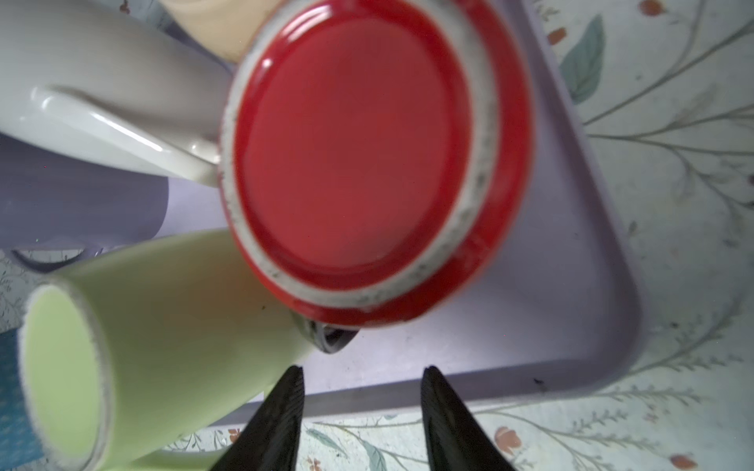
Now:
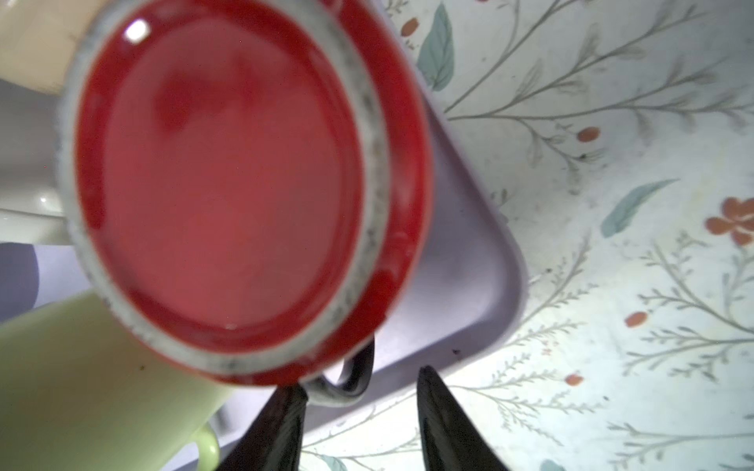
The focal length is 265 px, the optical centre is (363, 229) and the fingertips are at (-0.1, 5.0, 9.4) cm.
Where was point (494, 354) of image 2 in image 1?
[581, 399]
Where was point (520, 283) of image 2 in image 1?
[637, 331]
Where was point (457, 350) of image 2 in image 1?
[539, 381]
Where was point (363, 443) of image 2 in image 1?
[409, 444]
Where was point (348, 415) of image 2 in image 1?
[399, 410]
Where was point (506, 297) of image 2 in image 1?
[613, 341]
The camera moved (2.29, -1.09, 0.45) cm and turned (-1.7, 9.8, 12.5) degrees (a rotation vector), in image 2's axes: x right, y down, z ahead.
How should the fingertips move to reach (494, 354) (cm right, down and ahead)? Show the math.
Match in image 1: (581, 399)
Lens distortion: small
With the camera's turn undone = (581, 399) rotated by (1.7, -9.8, -12.5) degrees = (537, 329)
Parallax in x = 537 - 494 = 43 px
Pixels from centre = 537 - 363 = 174 px
Depth = (focal length * move right - pixels from centre * move ahead) / parallax = (265 * 2.29 - 174 * 0.45) / 43 = (606.85 - 78.3) / 43 = 528.55 / 43 = 12.3 cm
Right of the camera: about 6.1 cm
Down from the camera: about 5.4 cm
From the fingertips = (right, down, depth) - fingertips = (6.1, 5.4, 12.3) - (-0.1, 5.0, 9.4) = (6.2, 0.4, 2.9) cm
Between the fingers? no
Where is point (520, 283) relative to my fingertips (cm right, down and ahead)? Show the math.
Match in image 1: (637, 331)
Lens distortion: small
With the camera's turn undone = (637, 331) rotated by (1.7, -9.8, -12.5) degrees = (567, 260)
Parallax in x = 567 - 520 = 47 px
Pixels from centre = 567 - 363 = 204 px
Depth = (focal length * move right - pixels from centre * move ahead) / parallax = (265 * 2.29 - 204 * 0.45) / 47 = (606.85 - 91.8) / 47 = 515.05 / 47 = 11.0 cm
Right of the camera = (x - centre x) * depth / focal length = (520 - 363) * 11.0 / 265 = 6.5 cm
Down from the camera = (y - centre y) * depth / focal length = (283 - 229) * 11.0 / 265 = 2.2 cm
From the fingertips = (right, down, depth) - fingertips = (6.5, 2.2, 11.0) - (-0.1, 5.0, 9.4) = (6.6, -2.8, 1.6) cm
Between the fingers? no
